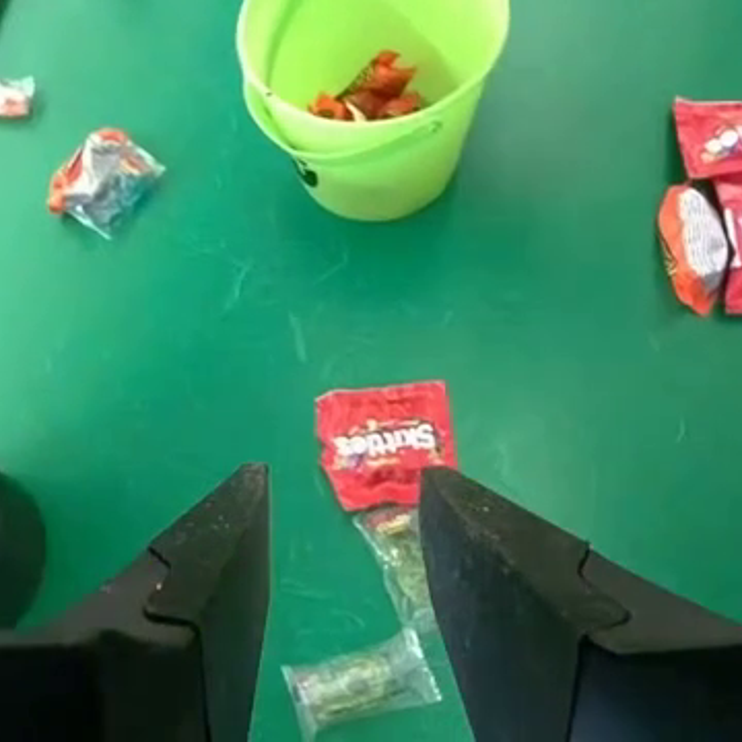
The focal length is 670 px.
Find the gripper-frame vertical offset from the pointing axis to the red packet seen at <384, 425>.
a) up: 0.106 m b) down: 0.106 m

b)

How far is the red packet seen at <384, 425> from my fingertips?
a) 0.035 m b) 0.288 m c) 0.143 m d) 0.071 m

b)

